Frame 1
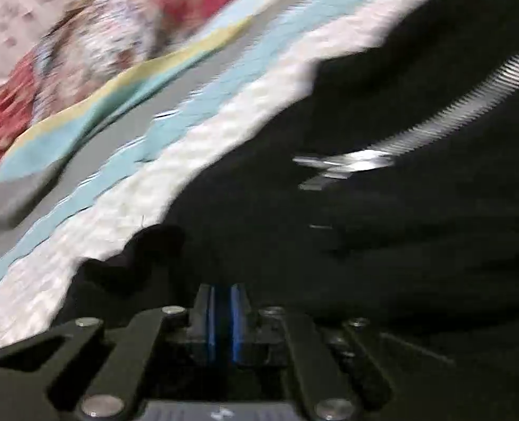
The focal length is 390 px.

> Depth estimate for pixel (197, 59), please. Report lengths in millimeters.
566 mm
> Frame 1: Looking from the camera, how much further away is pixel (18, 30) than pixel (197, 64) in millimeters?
529 mm
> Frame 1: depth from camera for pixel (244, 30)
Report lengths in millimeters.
527 mm
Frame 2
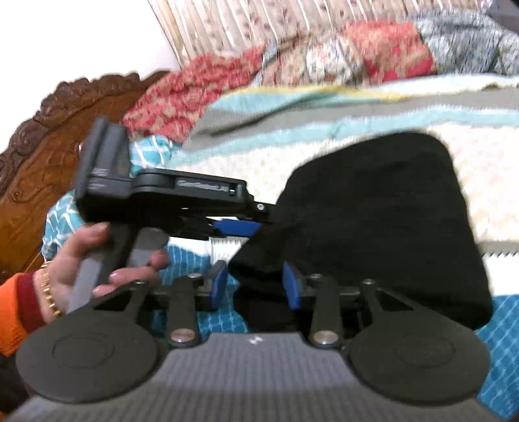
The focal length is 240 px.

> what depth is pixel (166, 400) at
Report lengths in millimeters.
35 mm
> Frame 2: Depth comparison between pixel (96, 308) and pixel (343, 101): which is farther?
Pixel (343, 101)
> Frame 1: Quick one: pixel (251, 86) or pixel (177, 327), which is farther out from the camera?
Pixel (251, 86)
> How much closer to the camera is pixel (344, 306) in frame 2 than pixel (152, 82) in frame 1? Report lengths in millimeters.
524 mm
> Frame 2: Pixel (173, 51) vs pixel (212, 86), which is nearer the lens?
Pixel (212, 86)
